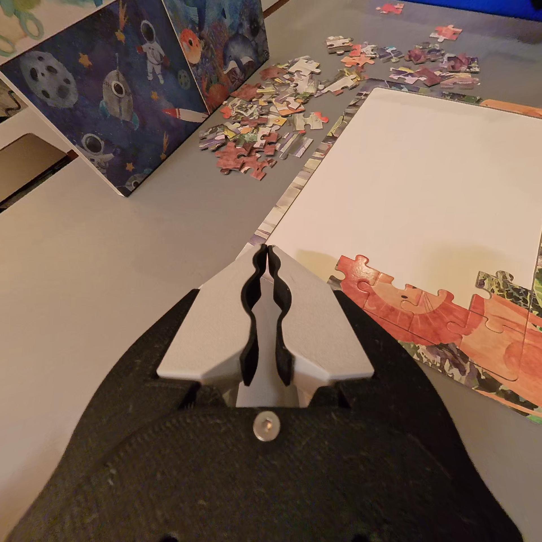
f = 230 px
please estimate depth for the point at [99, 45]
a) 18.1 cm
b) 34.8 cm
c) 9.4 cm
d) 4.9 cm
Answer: a) 18.1 cm
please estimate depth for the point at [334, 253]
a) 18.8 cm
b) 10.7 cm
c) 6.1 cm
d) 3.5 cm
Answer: a) 18.8 cm
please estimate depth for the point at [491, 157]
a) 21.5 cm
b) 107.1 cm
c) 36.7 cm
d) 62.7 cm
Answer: a) 21.5 cm
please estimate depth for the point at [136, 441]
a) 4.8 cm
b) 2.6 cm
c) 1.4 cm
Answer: a) 4.8 cm
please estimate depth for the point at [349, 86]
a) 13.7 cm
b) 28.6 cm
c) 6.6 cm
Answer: b) 28.6 cm
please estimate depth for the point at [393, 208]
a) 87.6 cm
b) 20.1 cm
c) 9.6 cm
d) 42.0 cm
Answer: b) 20.1 cm
